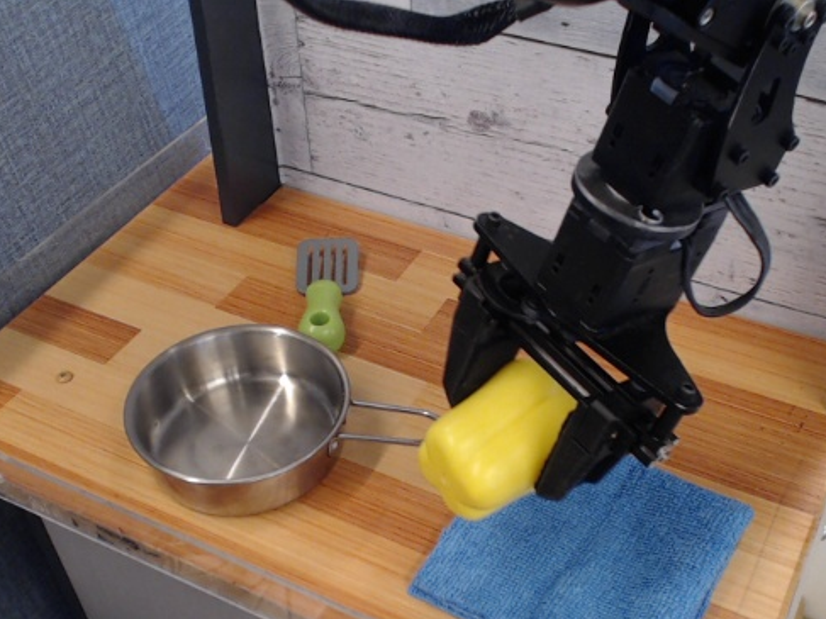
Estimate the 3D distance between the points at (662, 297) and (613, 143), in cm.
6.3
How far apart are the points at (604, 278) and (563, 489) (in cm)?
7.8
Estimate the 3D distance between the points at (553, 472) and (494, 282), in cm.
6.8
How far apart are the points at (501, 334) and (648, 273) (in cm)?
7.3
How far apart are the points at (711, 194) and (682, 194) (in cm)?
0.9
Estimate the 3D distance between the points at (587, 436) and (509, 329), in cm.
5.1
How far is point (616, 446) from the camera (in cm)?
33.7
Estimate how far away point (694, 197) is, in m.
0.302
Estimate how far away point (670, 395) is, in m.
0.314
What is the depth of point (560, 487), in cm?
35.1
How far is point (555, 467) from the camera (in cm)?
35.0
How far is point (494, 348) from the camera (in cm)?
37.5
